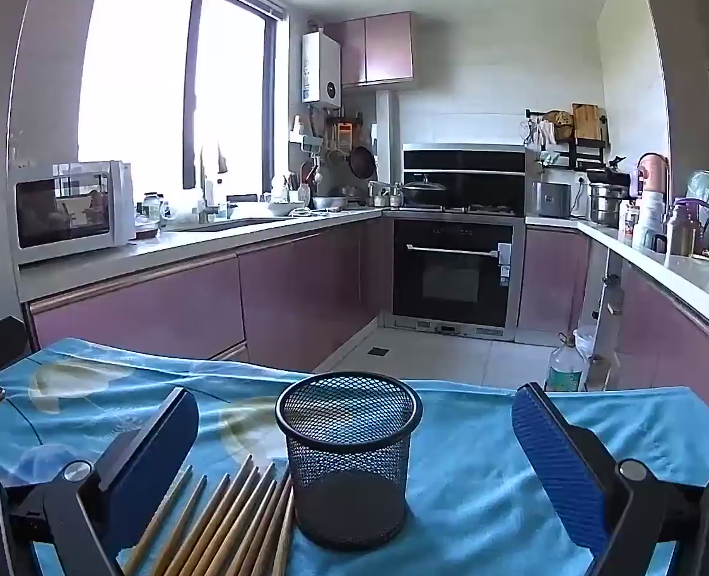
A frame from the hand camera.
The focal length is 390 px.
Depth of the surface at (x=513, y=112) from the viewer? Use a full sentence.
The distance between the camera and the surface at (x=513, y=112) comes out to 8.1 feet.

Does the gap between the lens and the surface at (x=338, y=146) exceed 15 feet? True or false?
False.

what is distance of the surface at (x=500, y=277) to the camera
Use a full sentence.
Relative to the camera, the surface at (x=500, y=277) sits at a depth of 7.4 feet.

